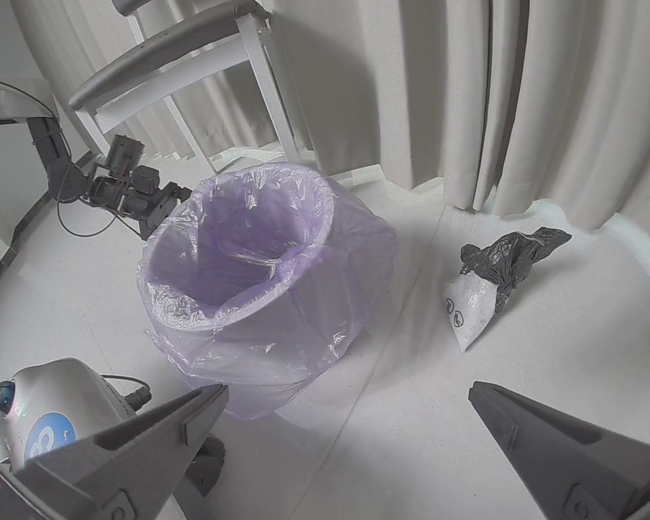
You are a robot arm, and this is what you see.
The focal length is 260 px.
viewer distance to the spot at pixel column 501, row 80 = 26.9 centimetres
lens-to-spot at pixel column 301, row 181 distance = 29.9 centimetres
depth order the spot at pixel column 255, row 362 vs the spot at pixel column 440, row 82 - farther = the spot at pixel column 440, row 82
the spot at pixel column 501, row 80 distance from the spot at pixel column 522, row 345 = 39.3 centimetres
depth to the spot at pixel column 456, row 263 = 43.7 centimetres
